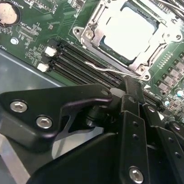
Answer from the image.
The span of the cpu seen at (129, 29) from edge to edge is 4.9 cm.
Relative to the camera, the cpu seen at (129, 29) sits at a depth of 18.7 cm.
